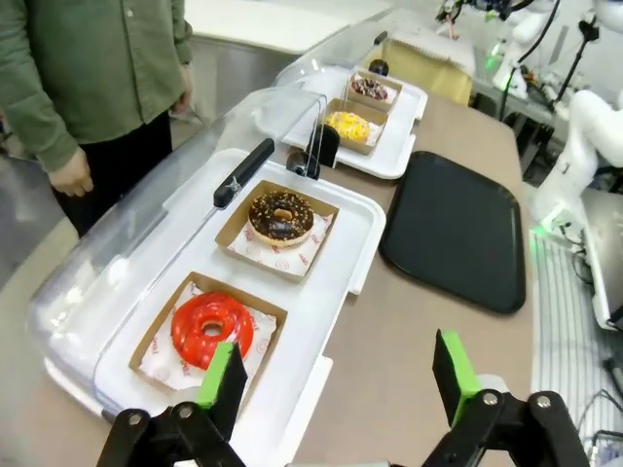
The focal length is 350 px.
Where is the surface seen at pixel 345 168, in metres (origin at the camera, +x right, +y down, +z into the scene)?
(0.050, -0.156, 0.646)

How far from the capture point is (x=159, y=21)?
0.491m

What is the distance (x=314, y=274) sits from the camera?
0.477 m

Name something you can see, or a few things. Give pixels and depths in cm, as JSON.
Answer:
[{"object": "red-glazed donut", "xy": [211, 326], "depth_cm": 38.1}]

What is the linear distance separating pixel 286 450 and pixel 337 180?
0.453 m

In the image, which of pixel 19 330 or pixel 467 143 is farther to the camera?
pixel 19 330

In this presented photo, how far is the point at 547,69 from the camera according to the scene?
1962 millimetres

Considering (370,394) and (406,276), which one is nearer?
(370,394)

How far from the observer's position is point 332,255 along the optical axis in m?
0.503

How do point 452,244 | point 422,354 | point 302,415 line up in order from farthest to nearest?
point 452,244 → point 422,354 → point 302,415

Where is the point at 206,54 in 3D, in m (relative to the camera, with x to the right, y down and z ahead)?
(-0.540, -0.951, 1.459)

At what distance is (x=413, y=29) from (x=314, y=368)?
70.83 inches

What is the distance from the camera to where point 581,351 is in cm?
62.8

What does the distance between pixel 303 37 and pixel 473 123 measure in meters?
0.684

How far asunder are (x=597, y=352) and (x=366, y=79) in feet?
2.976

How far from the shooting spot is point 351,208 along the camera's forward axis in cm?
56.2

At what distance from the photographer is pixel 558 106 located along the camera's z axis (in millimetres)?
1426

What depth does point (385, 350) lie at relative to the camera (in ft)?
1.405
